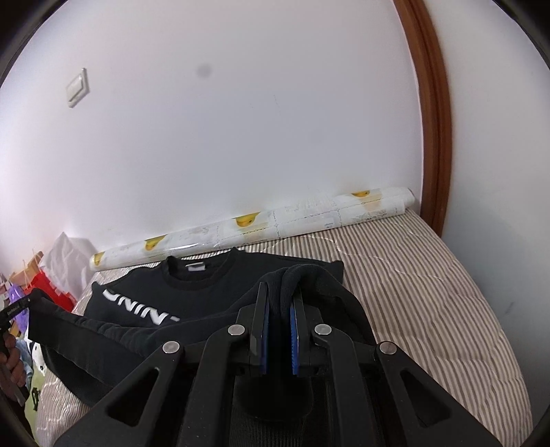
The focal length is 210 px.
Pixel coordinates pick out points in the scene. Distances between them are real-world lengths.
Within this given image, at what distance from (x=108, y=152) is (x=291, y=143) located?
17.23 inches

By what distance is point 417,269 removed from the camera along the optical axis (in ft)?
0.884

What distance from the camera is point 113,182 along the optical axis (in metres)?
0.408

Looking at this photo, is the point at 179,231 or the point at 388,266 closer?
the point at 388,266

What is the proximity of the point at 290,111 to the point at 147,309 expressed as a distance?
44.9cm

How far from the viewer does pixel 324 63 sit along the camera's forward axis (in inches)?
11.76

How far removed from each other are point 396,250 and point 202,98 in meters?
0.461

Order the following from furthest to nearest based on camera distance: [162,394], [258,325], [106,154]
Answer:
[106,154] → [258,325] → [162,394]

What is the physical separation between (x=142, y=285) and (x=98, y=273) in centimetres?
30.9

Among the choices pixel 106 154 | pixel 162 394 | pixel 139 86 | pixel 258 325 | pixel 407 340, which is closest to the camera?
pixel 162 394

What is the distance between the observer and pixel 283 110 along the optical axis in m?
0.354

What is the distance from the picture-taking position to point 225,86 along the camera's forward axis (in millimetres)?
329

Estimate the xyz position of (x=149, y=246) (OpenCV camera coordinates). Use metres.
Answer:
(-0.316, 0.032, 0.454)

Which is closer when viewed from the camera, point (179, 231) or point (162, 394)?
point (162, 394)

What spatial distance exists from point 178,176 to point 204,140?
0.100 metres

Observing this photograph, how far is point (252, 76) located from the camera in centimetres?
31.9

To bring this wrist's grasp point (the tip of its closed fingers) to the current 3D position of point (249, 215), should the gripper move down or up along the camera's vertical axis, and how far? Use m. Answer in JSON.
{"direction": "up", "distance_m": 0.076}

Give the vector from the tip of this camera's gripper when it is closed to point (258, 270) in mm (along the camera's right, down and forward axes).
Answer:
(-33, 23, 214)

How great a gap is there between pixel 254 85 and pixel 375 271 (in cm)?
39.1

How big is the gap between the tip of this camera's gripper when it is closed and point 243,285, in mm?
205

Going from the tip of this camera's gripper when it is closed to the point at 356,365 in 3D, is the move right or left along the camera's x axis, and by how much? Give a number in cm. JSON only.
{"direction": "right", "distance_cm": 2.5}

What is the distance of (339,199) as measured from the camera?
1.346 feet

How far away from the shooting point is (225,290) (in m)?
0.321

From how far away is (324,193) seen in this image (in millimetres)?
434

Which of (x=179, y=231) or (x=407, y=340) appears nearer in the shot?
(x=407, y=340)

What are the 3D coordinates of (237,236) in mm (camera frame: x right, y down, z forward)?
(-79, 5, 418)

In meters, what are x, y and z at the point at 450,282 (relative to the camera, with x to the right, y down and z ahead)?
(0.256, 0.072, 0.230)
